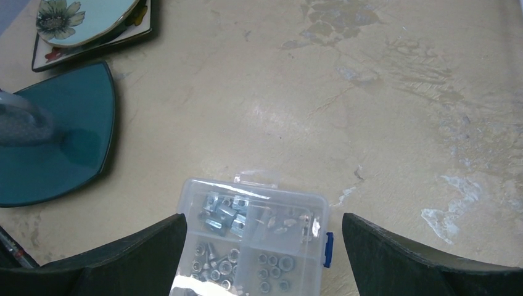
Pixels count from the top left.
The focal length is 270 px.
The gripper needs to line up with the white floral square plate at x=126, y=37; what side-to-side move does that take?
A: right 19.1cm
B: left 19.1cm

B

